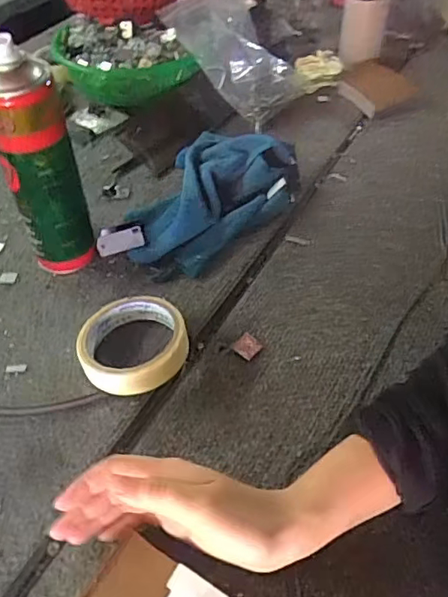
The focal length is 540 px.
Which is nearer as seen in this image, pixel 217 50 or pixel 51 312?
pixel 51 312

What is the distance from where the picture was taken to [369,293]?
533 mm

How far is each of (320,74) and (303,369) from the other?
47.5cm

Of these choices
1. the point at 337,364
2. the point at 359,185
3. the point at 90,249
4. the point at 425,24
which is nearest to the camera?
the point at 337,364

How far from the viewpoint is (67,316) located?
51.5cm

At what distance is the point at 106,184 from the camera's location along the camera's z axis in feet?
2.080

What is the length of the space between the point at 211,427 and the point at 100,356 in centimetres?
12.8

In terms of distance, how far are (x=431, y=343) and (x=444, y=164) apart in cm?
27.7

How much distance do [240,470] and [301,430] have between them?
2.30 inches

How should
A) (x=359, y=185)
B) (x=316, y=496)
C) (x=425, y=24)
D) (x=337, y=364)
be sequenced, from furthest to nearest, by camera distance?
(x=425, y=24) → (x=359, y=185) → (x=337, y=364) → (x=316, y=496)

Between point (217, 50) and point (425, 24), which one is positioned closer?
point (217, 50)

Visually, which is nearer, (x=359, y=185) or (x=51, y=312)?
(x=51, y=312)

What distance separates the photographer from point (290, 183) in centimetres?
63.1

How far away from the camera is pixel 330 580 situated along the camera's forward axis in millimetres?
372

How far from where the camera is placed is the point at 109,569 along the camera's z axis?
1.151 ft

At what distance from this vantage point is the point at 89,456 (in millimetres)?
418

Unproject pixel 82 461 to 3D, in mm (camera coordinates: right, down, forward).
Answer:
(-108, 124, 416)

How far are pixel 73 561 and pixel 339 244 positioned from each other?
38.2 cm

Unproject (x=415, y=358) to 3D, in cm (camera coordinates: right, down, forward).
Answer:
(16.6, 5.2, 48.2)

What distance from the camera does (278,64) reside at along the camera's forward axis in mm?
719

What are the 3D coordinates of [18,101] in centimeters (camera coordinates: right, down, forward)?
(-15.7, -15.1, 40.1)

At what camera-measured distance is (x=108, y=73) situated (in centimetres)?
67.7

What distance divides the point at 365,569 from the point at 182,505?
145 mm
